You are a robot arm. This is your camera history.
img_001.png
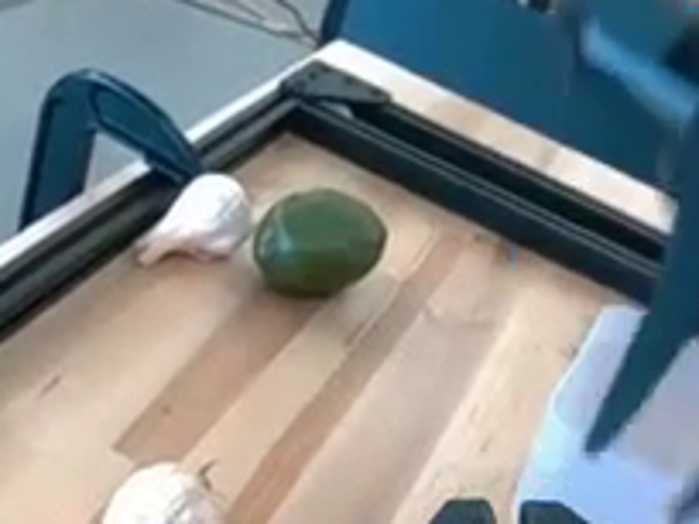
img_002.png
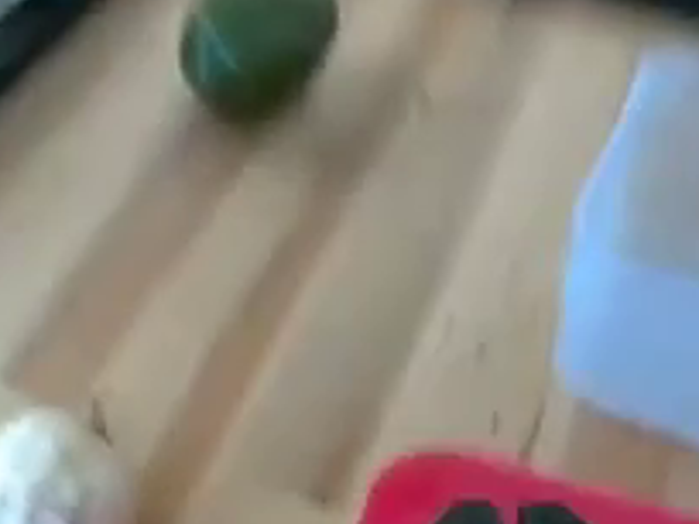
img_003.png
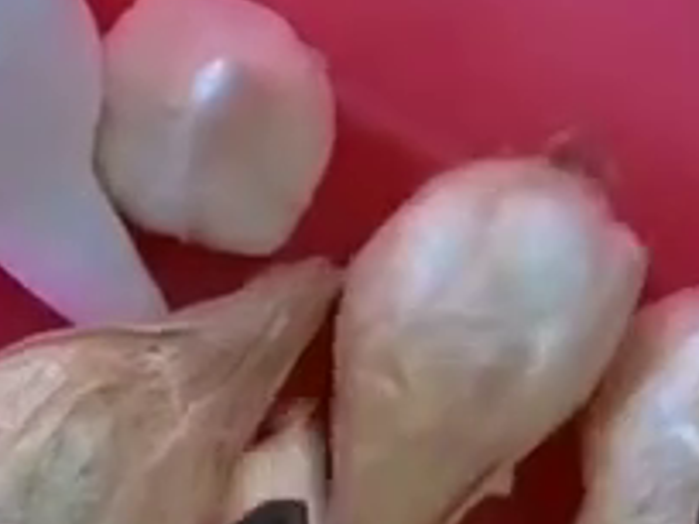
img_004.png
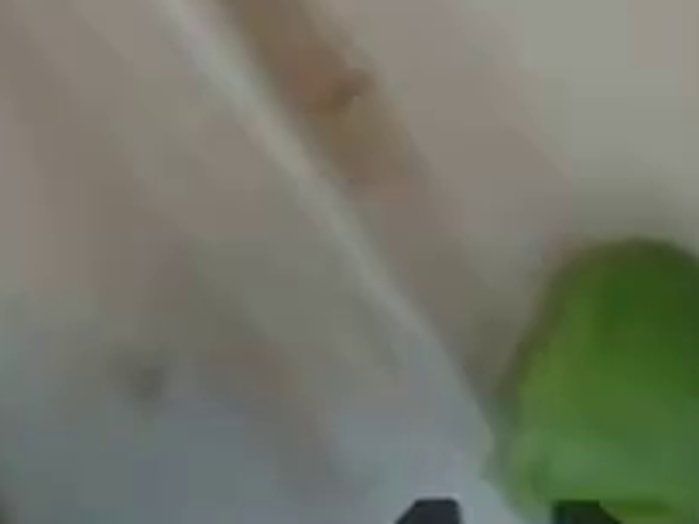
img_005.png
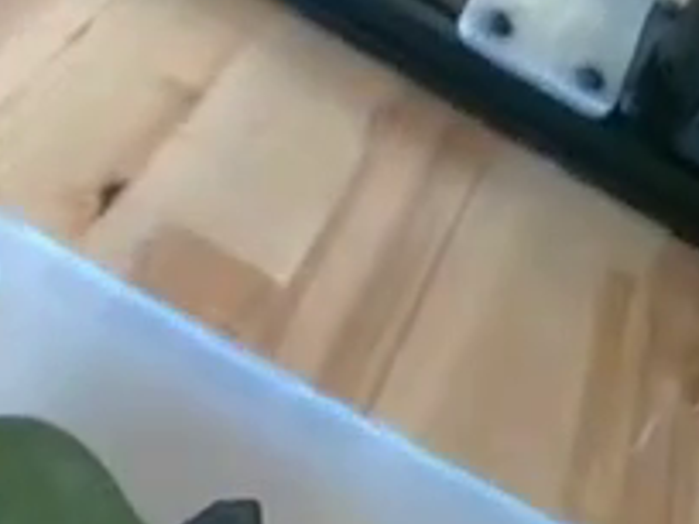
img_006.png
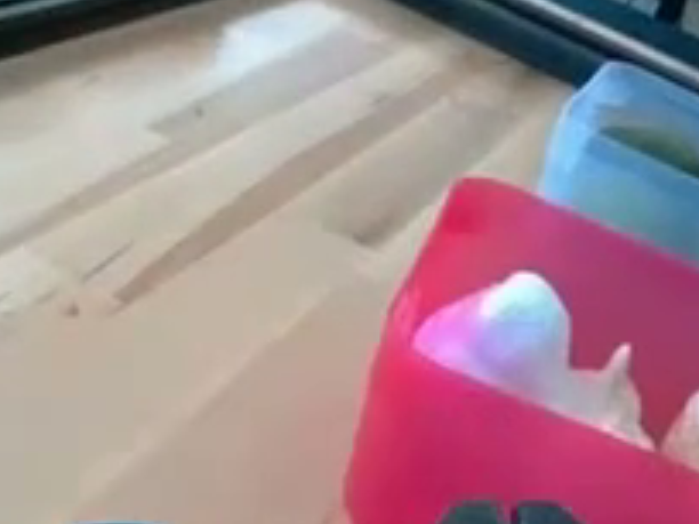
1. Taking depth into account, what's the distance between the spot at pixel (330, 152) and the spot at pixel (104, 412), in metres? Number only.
0.229
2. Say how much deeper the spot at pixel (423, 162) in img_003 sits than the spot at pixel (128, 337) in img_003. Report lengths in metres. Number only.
0.030
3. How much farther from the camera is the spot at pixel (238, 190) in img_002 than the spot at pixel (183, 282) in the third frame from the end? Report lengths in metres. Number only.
0.210
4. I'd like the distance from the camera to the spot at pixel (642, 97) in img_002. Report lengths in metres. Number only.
0.376
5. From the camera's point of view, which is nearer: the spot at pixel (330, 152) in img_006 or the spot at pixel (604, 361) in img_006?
spot at pixel (604, 361) in img_006
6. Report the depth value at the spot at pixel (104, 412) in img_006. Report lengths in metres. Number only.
0.319
